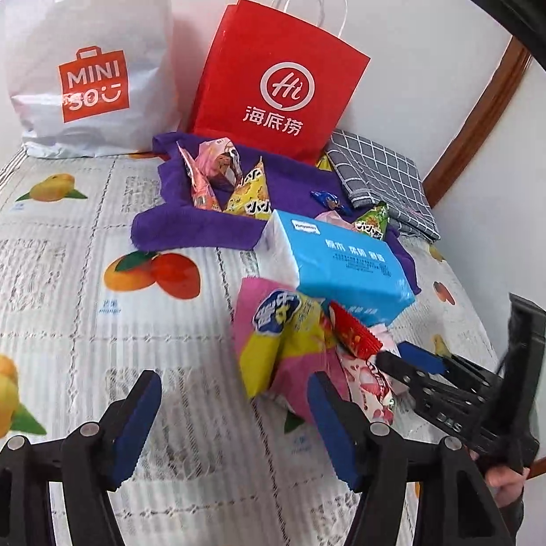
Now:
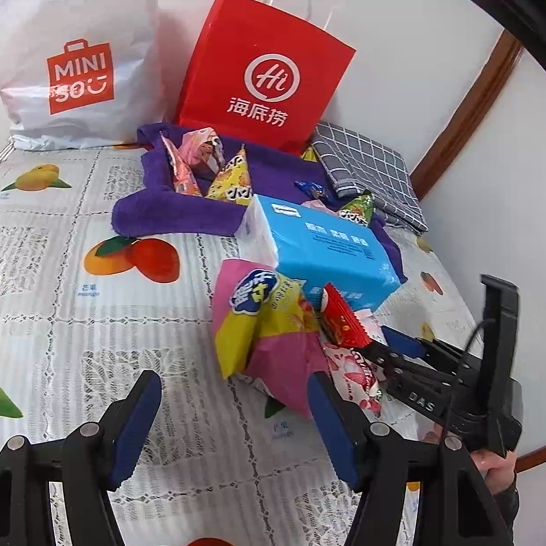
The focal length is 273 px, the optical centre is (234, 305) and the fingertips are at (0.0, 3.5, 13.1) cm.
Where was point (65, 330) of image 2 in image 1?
[87, 347]
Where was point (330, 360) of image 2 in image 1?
[347, 372]
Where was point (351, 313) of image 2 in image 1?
[368, 330]
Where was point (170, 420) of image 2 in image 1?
[194, 437]
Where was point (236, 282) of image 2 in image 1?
[257, 302]
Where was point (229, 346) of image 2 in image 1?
[253, 366]
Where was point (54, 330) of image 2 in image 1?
[77, 347]
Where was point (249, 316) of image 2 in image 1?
[272, 337]
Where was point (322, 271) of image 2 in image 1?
[341, 289]
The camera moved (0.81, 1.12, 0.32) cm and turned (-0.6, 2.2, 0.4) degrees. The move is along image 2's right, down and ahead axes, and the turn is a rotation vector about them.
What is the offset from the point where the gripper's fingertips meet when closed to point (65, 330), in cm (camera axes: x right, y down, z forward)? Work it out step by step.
Match in image 1: (87, 347)
Lens distortion: too large to triangulate
Estimated depth ~ 16.0 cm
Right of the camera ~ -11.5 cm
Down from the camera ~ 1.7 cm
Offset = (right, down, depth) - fingertips = (-11.5, 1.7, 16.0) - (0.0, 3.5, 13.1) = (-11.5, -1.8, 2.9) cm
Would closing now pinch that exact spot? no
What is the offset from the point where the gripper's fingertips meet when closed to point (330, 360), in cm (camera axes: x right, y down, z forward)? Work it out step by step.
Match in image 1: (347, 372)
Lens distortion: too large to triangulate
Estimated depth ~ 18.6 cm
Right of the camera ~ 7.0 cm
Down from the camera ~ 4.0 cm
Offset = (right, down, depth) - fingertips = (7.0, 4.0, 18.6) - (0.0, 3.5, 13.1) = (7.0, 0.5, 5.5) cm
Would closing now pinch that exact spot? no
